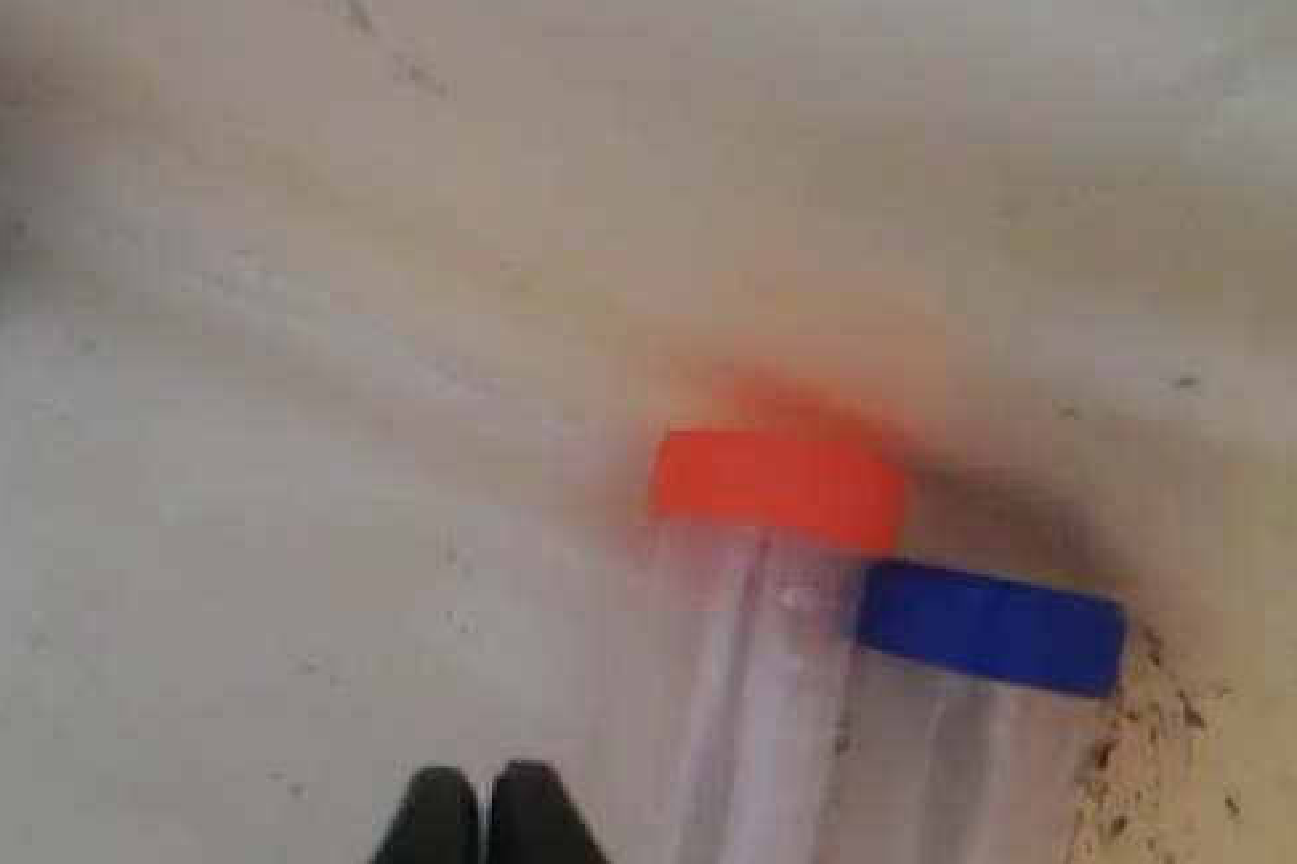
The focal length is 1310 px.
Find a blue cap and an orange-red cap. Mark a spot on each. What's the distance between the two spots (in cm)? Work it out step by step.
Blue cap: at (990, 628), depth ≈ 17.5 cm
Orange-red cap: at (777, 485), depth ≈ 17.8 cm
Offset in the image plane ≈ 3.4 cm
Depth offset = 17.8 - 17.5 = 0.3 cm
Straight-line distance = √(offset in the image plane² + depth offset²) = √(3.4² + 0.3²) = 3.4 cm
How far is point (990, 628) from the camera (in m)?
0.175
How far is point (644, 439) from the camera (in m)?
0.191
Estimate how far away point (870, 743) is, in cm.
19.1
